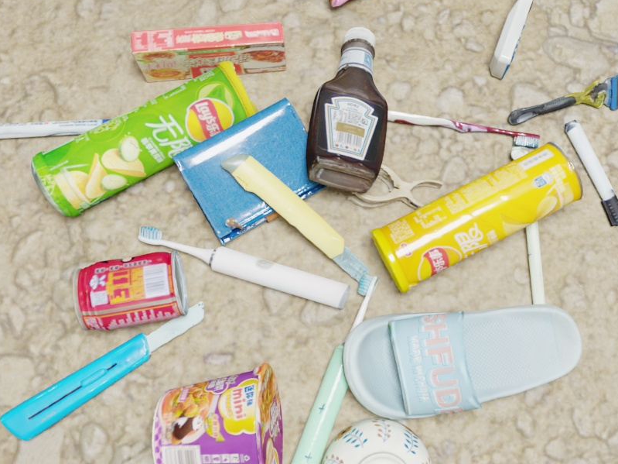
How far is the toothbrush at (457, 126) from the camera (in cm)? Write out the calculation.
Edge pixels: (388, 116), (538, 142)
True span across the line of sight ≈ 17.2 cm
Apparent span = √((538 - 388)² + (142 - 116)²) = 152 px
Focal length ≈ 710 px
Distance from the camera = focal length × true span / apparent span = 710 × 17.2 / 152 = 80.3 cm
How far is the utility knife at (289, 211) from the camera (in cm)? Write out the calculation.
Edge pixels: (228, 157), (375, 279)
True span across the line of sight ≈ 19.3 cm
Apparent span = √((375 - 228)² + (279 - 157)²) = 191 px
Distance from the camera = focal length × true span / apparent span = 710 × 19.3 / 191 = 71.7 cm
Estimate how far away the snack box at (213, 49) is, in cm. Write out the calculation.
Edge pixels: (134, 57), (285, 47)
True span across the line of sight ≈ 16.0 cm
Apparent span = √((285 - 134)² + (57 - 47)²) = 151 px
Distance from the camera = focal length × true span / apparent span = 710 × 16.0 / 151 = 75.2 cm
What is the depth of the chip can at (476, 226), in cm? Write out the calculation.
Edge pixels: (383, 263), (574, 168)
True span across the line of sight ≈ 21.9 cm
Apparent span = √((574 - 383)² + (263 - 168)²) = 213 px
Distance from the camera = focal length × true span / apparent span = 710 × 21.9 / 213 = 73.0 cm
